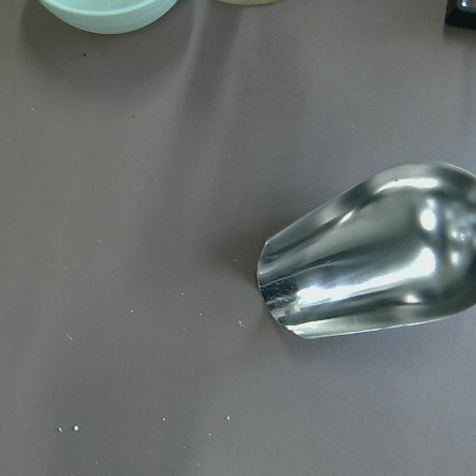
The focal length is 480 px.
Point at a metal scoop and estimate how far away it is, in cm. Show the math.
Position in the image: (382, 253)
Edges: (368, 179), (389, 328)
Span in the image = sqrt((389 - 368)^2 + (328 - 179)^2) = 150 px
Physical span ≈ 9.6 cm
Depth = focal length * physical span / span in the image = 480 * 9.6 / 150 = 30.7 cm
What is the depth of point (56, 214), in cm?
35.0
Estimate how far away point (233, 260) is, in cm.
33.5
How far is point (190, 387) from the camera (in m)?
0.322
